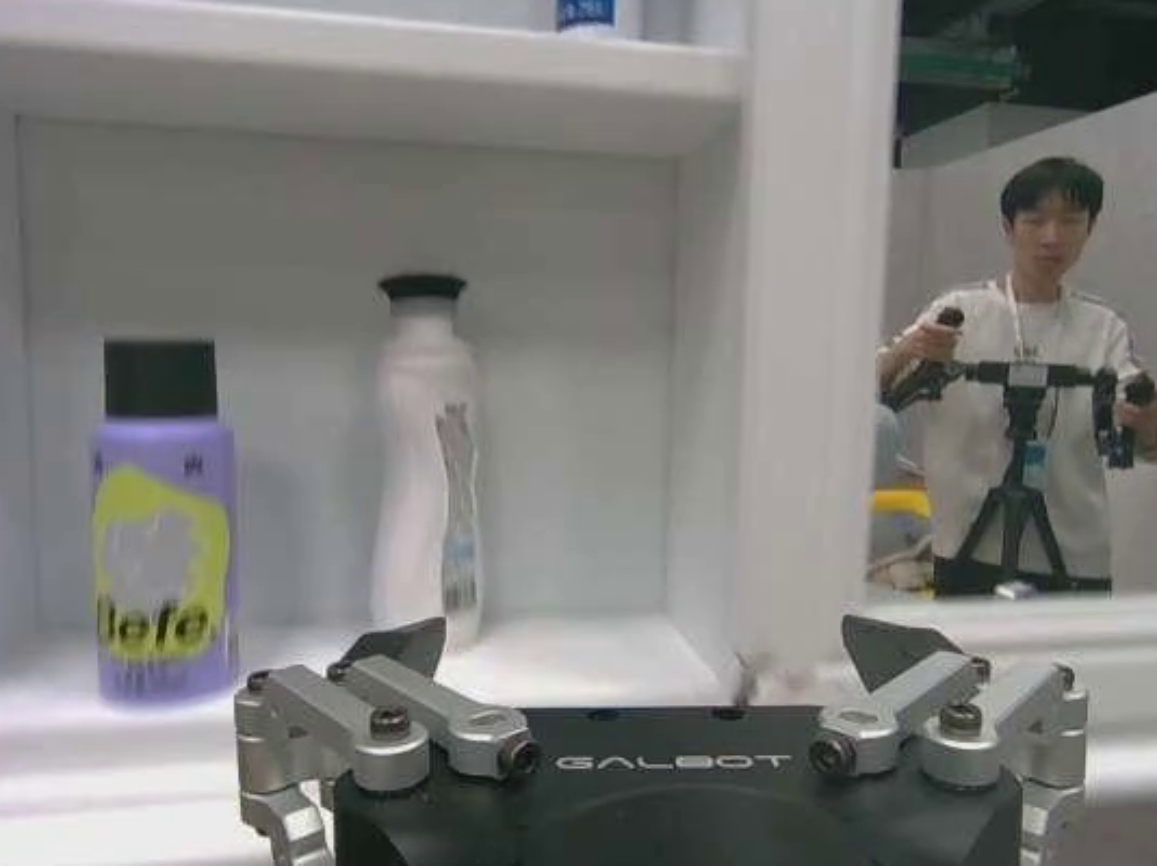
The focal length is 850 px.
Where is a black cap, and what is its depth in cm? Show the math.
Location: (157, 377)
Endpoints: (107, 378), (215, 378)
Size in pixels = 215 - 107 = 108 px
Real size ≈ 3.3 cm
Distance from the camera = focal length × real size / size in pixels = 850 × 3.3 / 108 = 26.0 cm
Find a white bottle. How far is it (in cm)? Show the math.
Location: (427, 566)
Endpoints: (386, 460), (475, 462)
Size in pixels = √((475 - 386)² + (462 - 460)²) = 89 px
Real size ≈ 3.4 cm
Distance from the camera = focal length × real size / size in pixels = 850 × 3.4 / 89 = 32.5 cm
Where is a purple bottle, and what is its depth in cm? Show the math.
Location: (161, 447)
Endpoints: (159, 340), (166, 699)
Size in pixels = √((166 - 159)² + (699 - 340)²) = 359 px
Real size ≈ 11.9 cm
Distance from the camera = focal length × real size / size in pixels = 850 × 11.9 / 359 = 28.2 cm
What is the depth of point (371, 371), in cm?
36.4
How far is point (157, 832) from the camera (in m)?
0.256
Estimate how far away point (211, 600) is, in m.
0.284
